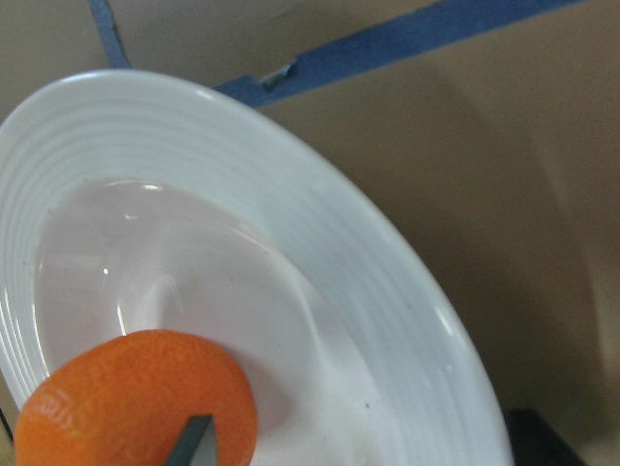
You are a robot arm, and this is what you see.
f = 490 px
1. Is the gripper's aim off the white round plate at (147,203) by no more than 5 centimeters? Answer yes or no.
No.
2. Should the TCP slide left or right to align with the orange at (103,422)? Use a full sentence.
The lateral correction needed for the orange at (103,422) is to the left.
